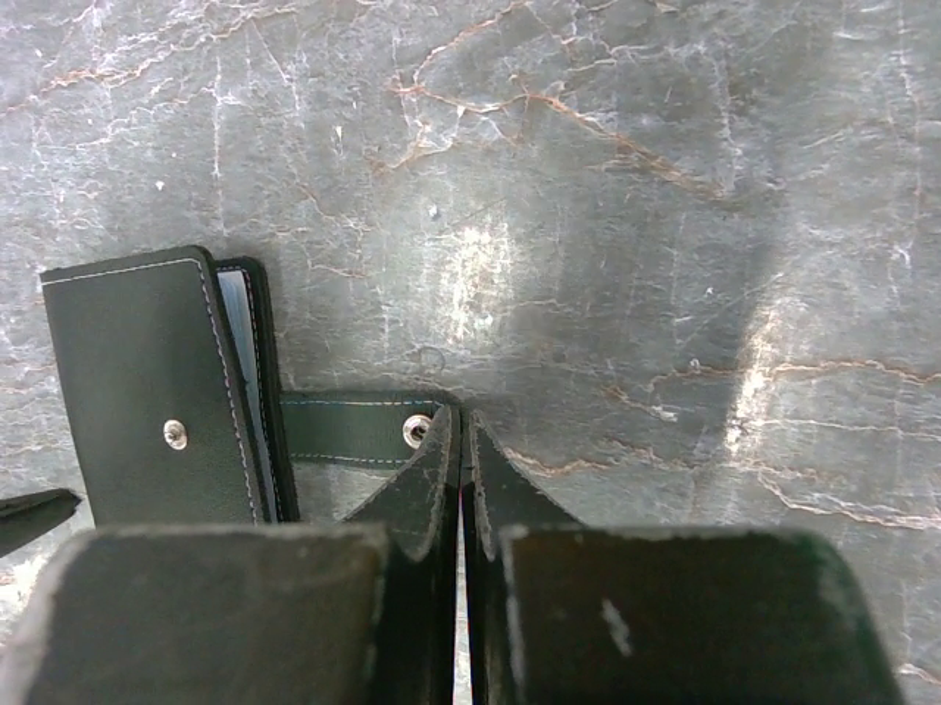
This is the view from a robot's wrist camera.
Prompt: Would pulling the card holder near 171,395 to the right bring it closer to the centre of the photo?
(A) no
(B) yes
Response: B

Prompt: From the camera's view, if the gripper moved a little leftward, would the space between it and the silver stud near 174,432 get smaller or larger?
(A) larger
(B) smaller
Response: B

